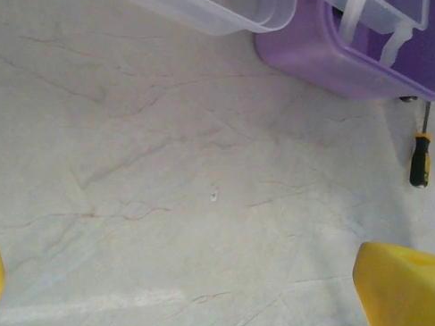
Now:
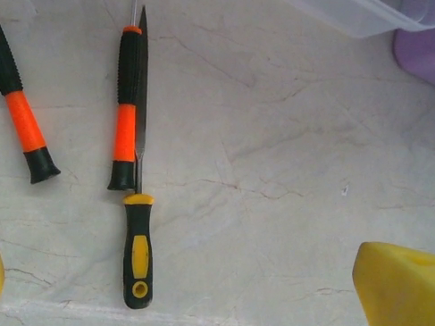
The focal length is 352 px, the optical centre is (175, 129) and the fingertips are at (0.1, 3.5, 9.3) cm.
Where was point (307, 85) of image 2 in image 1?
[166, 91]
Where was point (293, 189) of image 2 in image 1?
[158, 205]
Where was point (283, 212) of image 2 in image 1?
[149, 230]
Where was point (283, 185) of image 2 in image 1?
[147, 202]
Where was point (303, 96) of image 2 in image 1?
[162, 104]
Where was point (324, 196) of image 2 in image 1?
[193, 205]
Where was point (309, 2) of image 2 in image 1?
[157, 2]
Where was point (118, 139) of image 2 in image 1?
out of view
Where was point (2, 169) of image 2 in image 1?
out of view
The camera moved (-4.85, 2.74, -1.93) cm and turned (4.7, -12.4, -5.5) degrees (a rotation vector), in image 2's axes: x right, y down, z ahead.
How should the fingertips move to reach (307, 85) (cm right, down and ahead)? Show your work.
Match in image 1: (166, 91)
Lens distortion: small
Without the rotation = (166, 91) rotated by (-4.7, 12.4, 5.5) degrees = (245, 123)
Disparity in x = 245 - 307 = -62 px
Pixels from centre = 245 - 175 = 70 px
Depth = (focal length · move right - pixels from centre · move ahead) / disparity = (352 · (-4.85) - 70 · (-1.93)) / (-62) = (-1707.2 - (-135.1)) / (-62) = -1572.1 / (-62) = 25.4 cm
Right of the camera = (x - centre x) · depth / focal length = (307 - 175) · 25.4 / 352 = 9.5 cm
Down from the camera = (y - centre y) · depth / focal length = (85 - 129) · 25.4 / 352 = -3.2 cm
From the fingertips = (right, down, depth) - fingertips = (9.5, -3.2, 25.4) - (0.1, 3.5, 9.3) = (9.4, -6.7, 16.1) cm
If I closed now, would that point be between the fingertips? no
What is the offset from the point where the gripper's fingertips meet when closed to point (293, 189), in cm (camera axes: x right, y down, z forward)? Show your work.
Match in image 1: (158, 205)
Lens distortion: small
Without the rotation = (158, 205) rotated by (-4.7, 12.4, 5.5) degrees = (226, 239)
Disparity in x = 226 - 293 = -67 px
Pixels from centre = 226 - 175 = 51 px
Depth = (focal length · move right - pixels from centre · move ahead) / disparity = (352 · (-4.85) - 51 · (-1.93)) / (-67) = (-1707.2 - (-98.43)) / (-67) = -1608.77 / (-67) = 24.0 cm
Right of the camera = (x - centre x) · depth / focal length = (293 - 175) · 24.0 / 352 = 8.0 cm
Down from the camera = (y - centre y) · depth / focal length = (189 - 129) · 24.0 / 352 = 4.1 cm
From the fingertips = (right, down, depth) - fingertips = (8.0, 4.1, 24.0) - (0.1, 3.5, 9.3) = (7.9, 0.6, 14.7) cm
If I closed now, would that point be between the fingertips? no
